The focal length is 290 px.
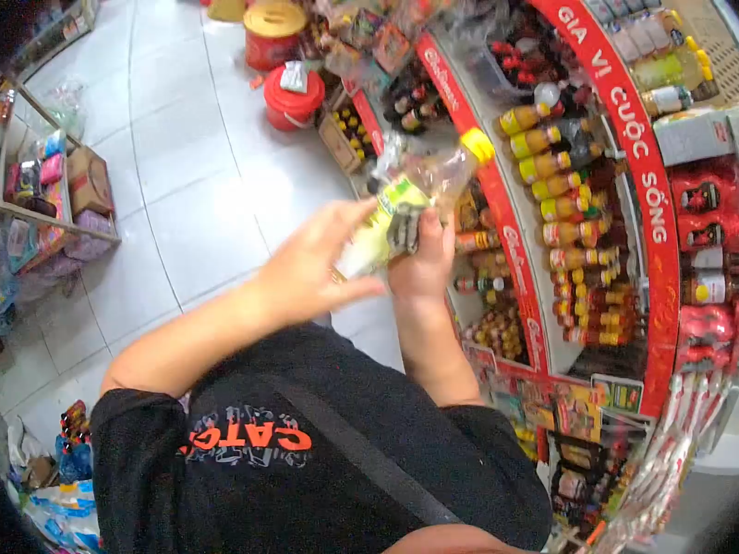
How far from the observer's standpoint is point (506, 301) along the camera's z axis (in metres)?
1.032

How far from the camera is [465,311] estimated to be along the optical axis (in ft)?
3.294

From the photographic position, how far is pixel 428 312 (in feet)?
0.957

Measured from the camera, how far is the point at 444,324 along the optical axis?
302 mm

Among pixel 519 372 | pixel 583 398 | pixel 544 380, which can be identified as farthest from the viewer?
pixel 519 372

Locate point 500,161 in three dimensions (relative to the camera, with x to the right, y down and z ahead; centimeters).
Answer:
(30.9, -27.0, 57.9)

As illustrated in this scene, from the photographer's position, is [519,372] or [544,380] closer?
[544,380]

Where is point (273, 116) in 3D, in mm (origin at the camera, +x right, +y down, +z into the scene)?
(-461, -746, 1124)

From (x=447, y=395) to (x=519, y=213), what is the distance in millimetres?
477

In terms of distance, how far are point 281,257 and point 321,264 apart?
1.47 inches

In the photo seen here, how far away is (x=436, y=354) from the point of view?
1.029ft

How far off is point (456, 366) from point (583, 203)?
0.519m

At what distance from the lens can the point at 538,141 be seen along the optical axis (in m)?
0.510

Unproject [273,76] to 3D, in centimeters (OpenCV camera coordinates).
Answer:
(-46.0, -92.5, 101.9)

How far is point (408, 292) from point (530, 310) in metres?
0.544

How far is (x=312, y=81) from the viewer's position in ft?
3.504

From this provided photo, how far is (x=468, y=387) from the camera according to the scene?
0.356 m

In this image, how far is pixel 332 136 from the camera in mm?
1163

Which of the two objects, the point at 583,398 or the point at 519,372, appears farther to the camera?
the point at 519,372

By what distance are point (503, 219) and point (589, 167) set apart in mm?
277

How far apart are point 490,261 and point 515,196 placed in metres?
0.423

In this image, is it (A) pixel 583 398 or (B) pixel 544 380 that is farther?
(B) pixel 544 380

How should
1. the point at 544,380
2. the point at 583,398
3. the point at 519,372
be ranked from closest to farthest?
the point at 583,398 → the point at 544,380 → the point at 519,372
